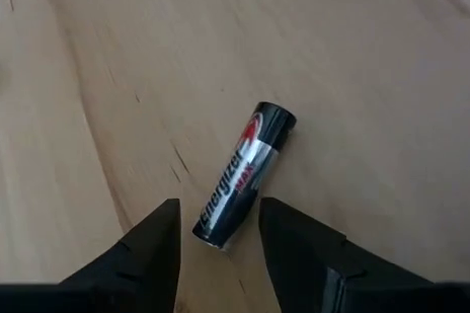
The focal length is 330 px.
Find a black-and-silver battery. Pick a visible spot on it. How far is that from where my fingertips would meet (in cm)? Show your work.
Where the fingertips would meet: pixel (217, 214), depth: about 11.0 cm
Black-and-silver battery: pixel (272, 122), depth: about 10.6 cm
Forward = object depth - fingertip depth = 10.6 - 11.0 = -0.4 cm
Right of the fingertips: about 1.8 cm
Down from the fingertips: about -3.0 cm
Distance = sqrt(forward^2 + right^2 + down^2) = sqrt((-0.4)^2 + 1.8^2 + (-3.0)^2) = 3.5 cm
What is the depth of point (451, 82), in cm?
10.4
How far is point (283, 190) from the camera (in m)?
0.111
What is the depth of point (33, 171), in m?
0.142
